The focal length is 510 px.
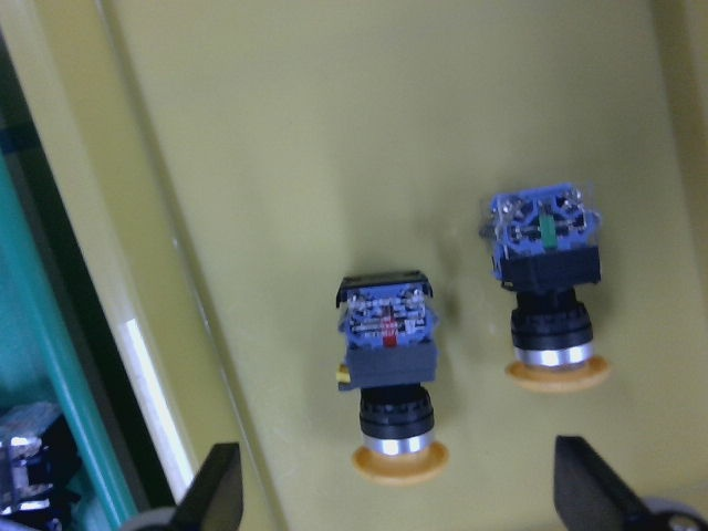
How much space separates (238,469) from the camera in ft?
0.466

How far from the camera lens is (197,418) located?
0.658 ft

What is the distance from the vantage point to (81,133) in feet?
0.579

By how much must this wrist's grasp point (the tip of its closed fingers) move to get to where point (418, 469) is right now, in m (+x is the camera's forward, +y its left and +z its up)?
(0.033, -0.012, -0.019)

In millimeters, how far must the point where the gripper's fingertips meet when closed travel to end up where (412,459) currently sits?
39

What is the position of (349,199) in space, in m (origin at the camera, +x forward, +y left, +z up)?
(0.207, 0.003, 0.027)

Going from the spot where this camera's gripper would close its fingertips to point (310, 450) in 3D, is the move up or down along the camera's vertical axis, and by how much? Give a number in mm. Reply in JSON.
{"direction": "down", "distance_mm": 23}

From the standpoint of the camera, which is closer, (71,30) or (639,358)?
(71,30)

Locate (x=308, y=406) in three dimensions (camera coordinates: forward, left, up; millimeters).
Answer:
(222, 21, -61)

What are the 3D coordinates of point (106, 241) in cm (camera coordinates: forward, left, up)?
(18.2, 8.8, 0.8)

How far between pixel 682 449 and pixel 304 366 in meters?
0.169

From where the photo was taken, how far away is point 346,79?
0.654ft

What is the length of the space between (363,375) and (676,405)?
140mm

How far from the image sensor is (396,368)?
0.613ft

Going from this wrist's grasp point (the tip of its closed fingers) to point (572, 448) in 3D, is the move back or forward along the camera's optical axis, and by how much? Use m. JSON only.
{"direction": "back", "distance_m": 0.025}

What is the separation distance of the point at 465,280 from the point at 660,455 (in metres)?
0.118

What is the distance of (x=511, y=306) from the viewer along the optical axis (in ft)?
0.703

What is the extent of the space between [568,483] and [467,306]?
89 mm

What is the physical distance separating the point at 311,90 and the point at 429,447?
14.5cm

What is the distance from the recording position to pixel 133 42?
0.197 metres

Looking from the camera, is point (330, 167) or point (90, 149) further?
point (330, 167)

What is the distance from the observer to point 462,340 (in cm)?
21.7

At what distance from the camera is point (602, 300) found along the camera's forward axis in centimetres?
21.4

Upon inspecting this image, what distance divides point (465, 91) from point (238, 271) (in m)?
0.116
